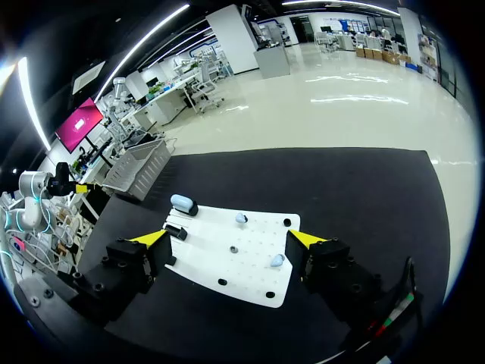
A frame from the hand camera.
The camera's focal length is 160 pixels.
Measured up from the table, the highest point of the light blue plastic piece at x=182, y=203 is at 6 centimeters.
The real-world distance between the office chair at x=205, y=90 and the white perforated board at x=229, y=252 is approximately 326 centimeters.
